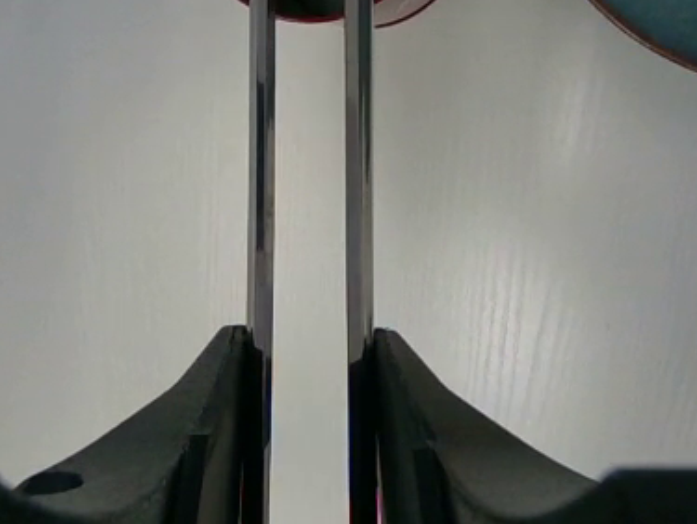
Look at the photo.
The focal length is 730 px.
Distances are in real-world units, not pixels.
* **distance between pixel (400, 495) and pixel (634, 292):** 11.2 inches
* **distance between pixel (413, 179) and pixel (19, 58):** 8.0 inches
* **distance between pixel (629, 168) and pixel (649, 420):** 4.7 inches
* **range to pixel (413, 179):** 13.0 inches
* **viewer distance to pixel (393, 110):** 12.7 inches
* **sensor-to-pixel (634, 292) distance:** 12.8 inches
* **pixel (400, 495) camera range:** 2.7 inches
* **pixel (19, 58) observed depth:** 13.9 inches
